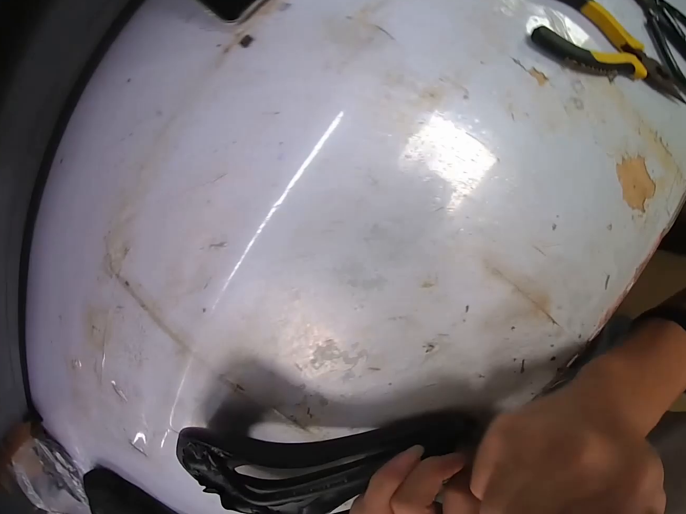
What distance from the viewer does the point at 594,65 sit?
0.440ft

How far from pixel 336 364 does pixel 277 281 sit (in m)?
0.065

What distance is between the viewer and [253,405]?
0.718 ft

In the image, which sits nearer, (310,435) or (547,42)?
(547,42)

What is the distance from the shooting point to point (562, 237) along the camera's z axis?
0.559 ft

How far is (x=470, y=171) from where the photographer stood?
172 mm

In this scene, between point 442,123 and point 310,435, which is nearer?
point 442,123

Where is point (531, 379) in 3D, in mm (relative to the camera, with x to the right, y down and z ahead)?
(129, 90, 189)

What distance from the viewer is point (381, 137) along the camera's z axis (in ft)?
0.574

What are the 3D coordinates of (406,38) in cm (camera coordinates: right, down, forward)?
(3.1, -13.2, 16.1)

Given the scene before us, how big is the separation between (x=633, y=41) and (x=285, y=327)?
0.322 m

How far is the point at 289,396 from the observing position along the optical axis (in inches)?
8.42

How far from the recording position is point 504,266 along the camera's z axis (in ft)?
0.586

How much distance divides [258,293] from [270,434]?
0.379 feet

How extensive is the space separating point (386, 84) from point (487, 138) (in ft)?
0.222

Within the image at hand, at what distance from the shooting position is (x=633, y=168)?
0.153 metres

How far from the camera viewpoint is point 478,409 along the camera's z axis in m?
0.198

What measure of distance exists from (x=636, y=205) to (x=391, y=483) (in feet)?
0.806

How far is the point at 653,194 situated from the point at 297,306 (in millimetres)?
269

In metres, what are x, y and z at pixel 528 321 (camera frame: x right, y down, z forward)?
(0.119, 0.044, 0.183)
